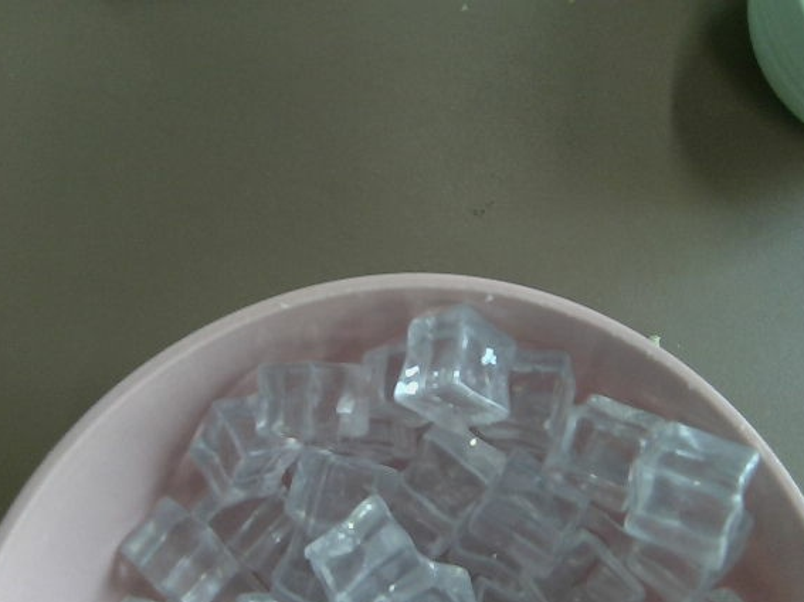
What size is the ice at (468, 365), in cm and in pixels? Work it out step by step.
True span ~ 2.6 cm
Endpoints: (405, 358), (508, 370)
Span in the image = sqrt((508 - 405)**2 + (370 - 358)**2) = 104 px
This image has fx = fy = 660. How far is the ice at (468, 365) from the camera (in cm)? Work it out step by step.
Distance from the camera = focal length * true span / span in the image = 660 * 2.6 / 104 = 16.5 cm
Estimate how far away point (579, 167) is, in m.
0.268
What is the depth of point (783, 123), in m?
0.277
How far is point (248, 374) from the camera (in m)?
0.171
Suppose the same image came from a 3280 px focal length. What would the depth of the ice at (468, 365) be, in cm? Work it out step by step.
Distance from the camera = focal length * true span / span in the image = 3280 * 2.6 / 104 = 82.0 cm
